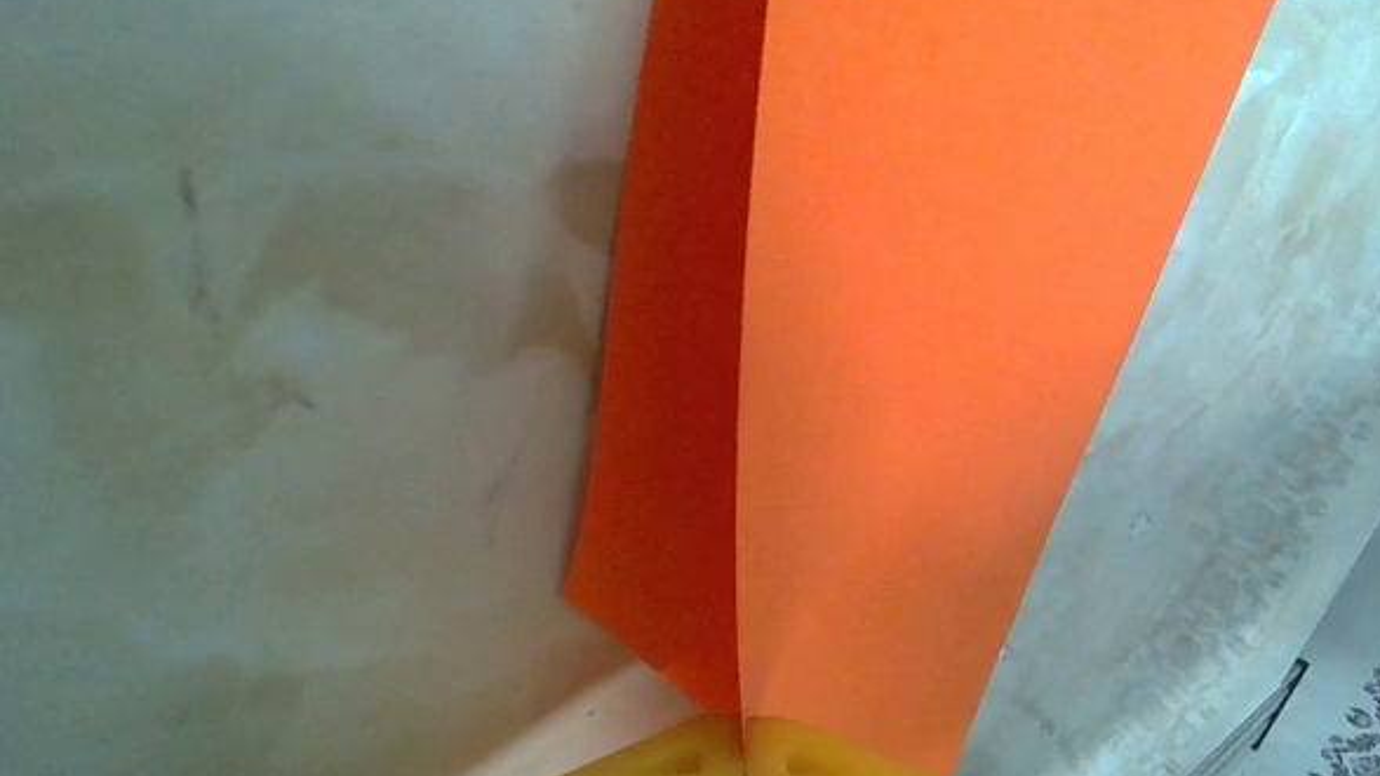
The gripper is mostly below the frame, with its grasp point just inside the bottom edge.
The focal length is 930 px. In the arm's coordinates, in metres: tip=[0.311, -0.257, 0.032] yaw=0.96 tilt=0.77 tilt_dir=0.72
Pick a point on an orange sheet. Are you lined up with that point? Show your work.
Orange sheet: at (1005, 43)
Spot straight below the gripper: (639, 666)
Gap right in the image ≈ 0.047 m
Gap up in the image ≈ 0.060 m
Image right, in the arm's axes = (cos(yaw), sin(yaw)) = (cos(0.96), sin(0.96)) = (0.574, 0.819)
Image up, in the arm's axes = (-sin(yaw), cos(yaw)) = (-0.819, 0.574)
Move = gap right × image right + gap up × image up = 0.047 × (0.574, 0.819) + 0.060 × (-0.819, 0.574) = (-0.022, 0.073) m
Target = tip + move = (0.311, -0.257) + (-0.022, 0.073) = (0.289, -0.184) m
Distance to move = √((-0.022)² + 0.073²) = 0.076 m
Lined up (within 0.02 m)? 0.076 ≥ 0.02, so no
